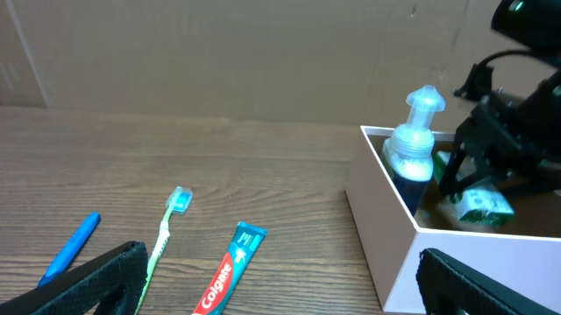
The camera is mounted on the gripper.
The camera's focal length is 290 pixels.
Question: Going by depth from the camera, is the spot at [358, 297] the nearer one relative to the spot at [95, 224]?
Answer: Yep.

Question: depth check: the spot at [46, 140] vs the spot at [341, 129], which is farther
Answer: spot at [341, 129]

Question: Which would the camera see as farther away: the spot at [21, 202] or the spot at [153, 78]?
Answer: spot at [153, 78]

Question: Give me the direct distance from the spot at [153, 78] to the spot at [81, 187]. Report lengths in millimetres. Number only.
Answer: 273

Question: depth of the spot at [81, 187]
Report lengths in millimetres. Number only.
Answer: 374

